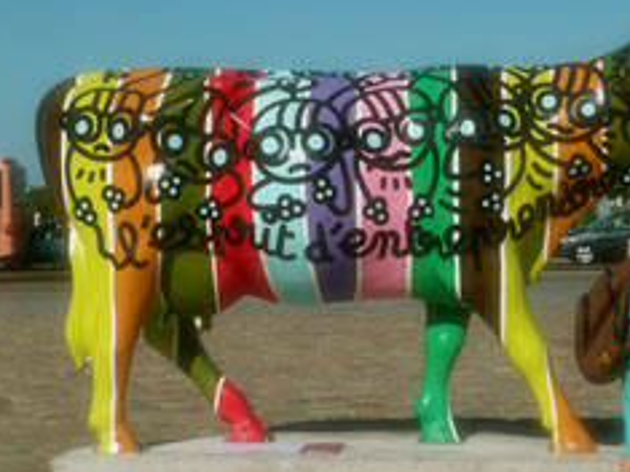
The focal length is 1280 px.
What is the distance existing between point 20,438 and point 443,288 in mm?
3043

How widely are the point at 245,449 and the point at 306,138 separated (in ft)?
5.04

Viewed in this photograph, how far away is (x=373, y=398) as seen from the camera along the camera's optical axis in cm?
896

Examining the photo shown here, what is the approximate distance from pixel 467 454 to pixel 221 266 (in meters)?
1.44

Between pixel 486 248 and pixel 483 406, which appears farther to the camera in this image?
pixel 483 406

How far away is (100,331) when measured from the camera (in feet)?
19.7

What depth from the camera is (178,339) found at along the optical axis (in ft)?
21.4

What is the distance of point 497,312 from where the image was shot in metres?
5.89

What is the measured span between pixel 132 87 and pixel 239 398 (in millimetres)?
1639

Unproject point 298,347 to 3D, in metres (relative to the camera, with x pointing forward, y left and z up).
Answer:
(12.67, 0.16, -1.10)

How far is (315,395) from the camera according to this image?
919cm

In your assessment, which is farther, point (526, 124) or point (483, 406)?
point (483, 406)

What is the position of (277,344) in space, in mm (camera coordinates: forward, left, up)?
(13007, 380, -1106)

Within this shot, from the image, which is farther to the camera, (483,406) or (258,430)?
(483,406)

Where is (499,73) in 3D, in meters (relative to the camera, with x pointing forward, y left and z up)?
(6.06, -0.88, 0.77)

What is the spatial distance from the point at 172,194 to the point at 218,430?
237 centimetres

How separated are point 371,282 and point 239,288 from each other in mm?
634

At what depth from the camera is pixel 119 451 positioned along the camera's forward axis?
6072mm

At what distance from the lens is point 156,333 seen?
647cm

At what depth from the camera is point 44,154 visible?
240 inches

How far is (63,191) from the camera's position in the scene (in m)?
6.09
